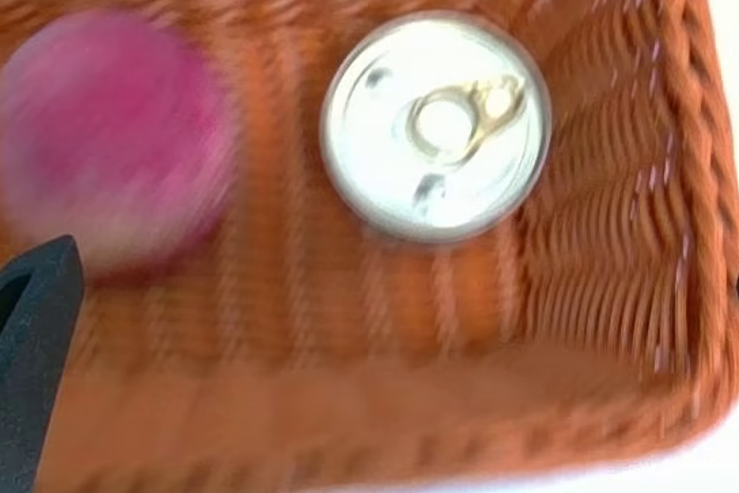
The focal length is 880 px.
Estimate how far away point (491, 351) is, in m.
0.285
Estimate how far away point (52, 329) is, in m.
0.107
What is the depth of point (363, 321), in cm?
29.7
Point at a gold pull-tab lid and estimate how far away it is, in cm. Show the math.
Pixel: (461, 112)
Edge pixels: (418, 149), (507, 74)
Apparent size = sqrt((507 - 418)^2 + (149 - 74)^2) = 116 px
True size ≈ 3.8 cm
Distance from the camera = focal length * true size / apparent size = 880 * 3.8 / 116 = 28.8 cm
